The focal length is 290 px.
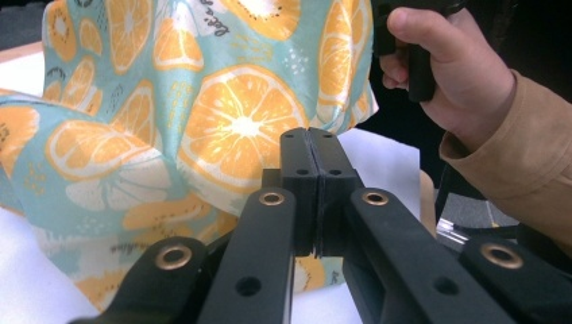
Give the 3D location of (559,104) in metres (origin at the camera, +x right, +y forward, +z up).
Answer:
(0.226, 0.239, 0.047)

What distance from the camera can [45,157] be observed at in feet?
0.462

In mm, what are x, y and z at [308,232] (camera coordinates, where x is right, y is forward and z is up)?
(7, 90, -22)

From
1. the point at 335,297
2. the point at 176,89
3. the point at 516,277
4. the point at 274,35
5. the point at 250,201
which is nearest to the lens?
the point at 516,277

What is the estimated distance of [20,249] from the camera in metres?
0.195

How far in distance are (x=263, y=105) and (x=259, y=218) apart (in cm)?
7.9

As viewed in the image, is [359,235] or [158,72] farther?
[158,72]

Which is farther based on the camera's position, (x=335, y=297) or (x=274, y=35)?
(x=335, y=297)

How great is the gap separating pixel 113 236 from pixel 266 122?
0.092 m

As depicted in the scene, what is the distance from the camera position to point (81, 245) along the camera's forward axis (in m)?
0.142

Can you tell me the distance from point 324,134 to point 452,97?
0.173 metres

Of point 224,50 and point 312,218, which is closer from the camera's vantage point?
point 312,218

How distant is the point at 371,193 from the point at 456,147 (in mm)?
250

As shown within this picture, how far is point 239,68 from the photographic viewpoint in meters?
0.140

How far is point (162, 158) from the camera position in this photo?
137 millimetres

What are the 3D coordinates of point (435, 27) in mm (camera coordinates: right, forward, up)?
(105, 203, 94)

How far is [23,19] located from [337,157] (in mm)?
2439

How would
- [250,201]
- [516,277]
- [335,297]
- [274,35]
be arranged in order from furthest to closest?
[335,297] → [274,35] → [250,201] → [516,277]

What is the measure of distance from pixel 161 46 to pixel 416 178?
1.007 feet

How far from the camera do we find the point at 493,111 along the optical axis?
242mm

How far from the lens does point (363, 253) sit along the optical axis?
7.6 cm

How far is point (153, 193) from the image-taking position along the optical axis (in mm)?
138

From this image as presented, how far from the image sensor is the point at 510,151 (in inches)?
9.61
